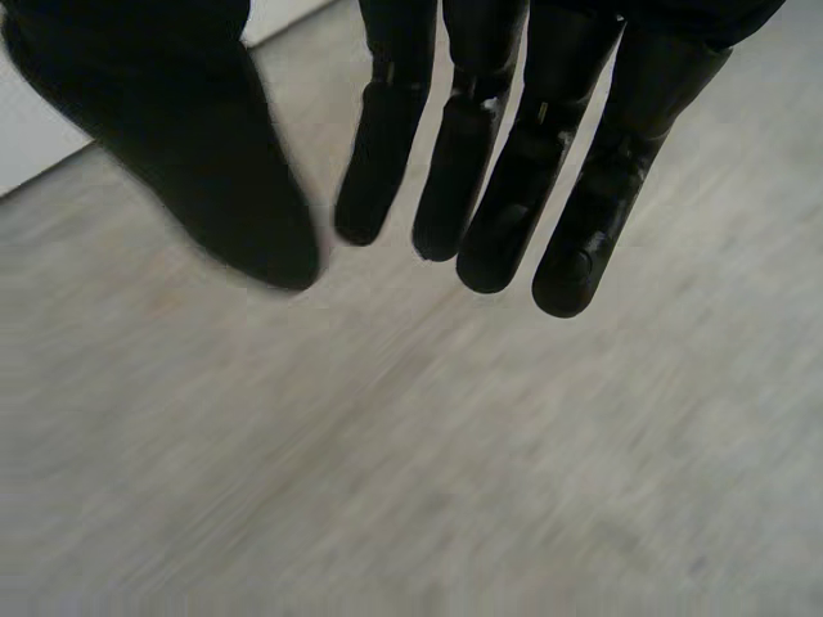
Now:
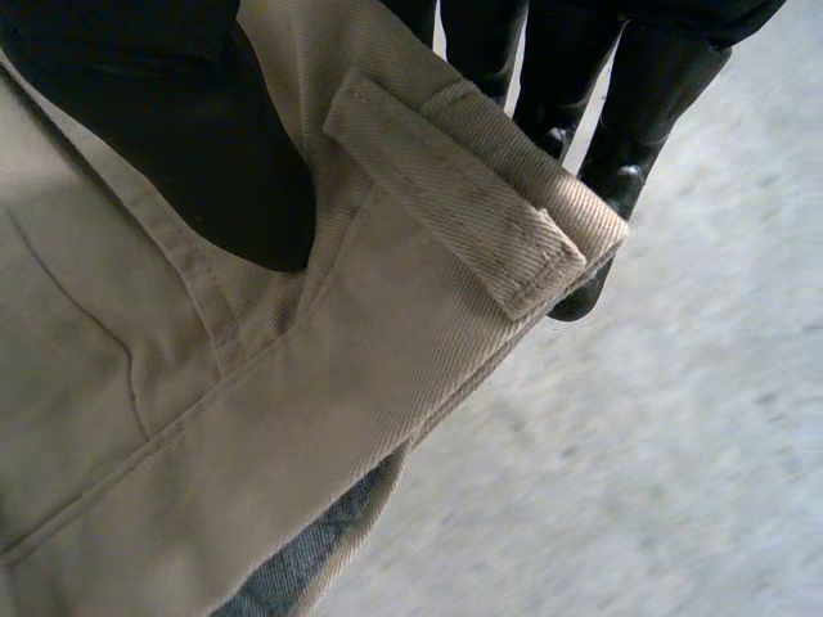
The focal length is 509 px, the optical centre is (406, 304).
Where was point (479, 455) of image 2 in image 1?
[595, 590]
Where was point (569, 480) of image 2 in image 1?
[707, 599]
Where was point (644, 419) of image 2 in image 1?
[771, 506]
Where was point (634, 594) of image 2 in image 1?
out of view
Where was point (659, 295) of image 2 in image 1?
[737, 360]
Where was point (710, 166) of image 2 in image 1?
[745, 214]
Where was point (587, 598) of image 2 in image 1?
out of view
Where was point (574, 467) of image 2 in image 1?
[708, 582]
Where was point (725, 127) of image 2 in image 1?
[747, 173]
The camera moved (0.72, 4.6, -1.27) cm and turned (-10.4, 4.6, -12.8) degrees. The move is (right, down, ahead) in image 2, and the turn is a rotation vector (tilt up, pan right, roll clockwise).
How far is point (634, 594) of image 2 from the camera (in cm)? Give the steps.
In image 1: out of view, so can't triangulate
Depth ~ 52.2 cm
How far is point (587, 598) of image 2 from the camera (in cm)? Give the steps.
In image 1: out of view, so can't triangulate
Depth ~ 51.5 cm
